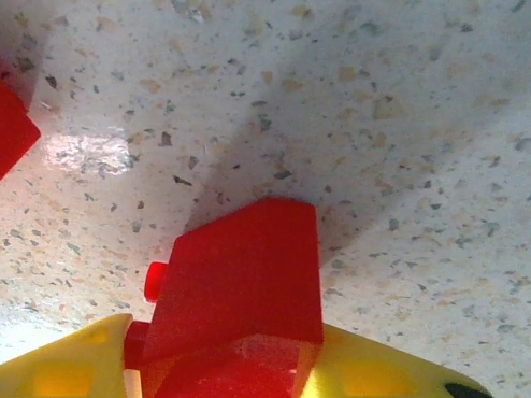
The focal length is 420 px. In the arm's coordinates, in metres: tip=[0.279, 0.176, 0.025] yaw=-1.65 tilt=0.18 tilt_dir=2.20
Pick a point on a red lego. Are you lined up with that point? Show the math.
Red lego: pixel (232, 314)
Where the gripper would land: (213, 340)
Offset right in the image ≈ 0.004 m
Offset up in the image ≈ 0.021 m
Image right, in the arm's axes = (cos(yaw), sin(yaw)) = (cos(-1.65), sin(-1.65)) = (-0.079, -0.997)
Image up, in the arm's axes = (-sin(yaw), cos(yaw)) = (0.997, -0.079)
Move = offset right * image right + offset up * image up = 0.004 * (-0.079, -0.997) + 0.021 * (0.997, -0.079) = (0.021, -0.006) m
Goal = tip + move = (0.279, 0.176) + (0.021, -0.006) = (0.300, 0.170) m
Distance to move = sqrt(0.021^2 + (-0.006)^2) = 0.022 m
Lined up (within 0.02 m)? 0.022 >= 0.02, so no
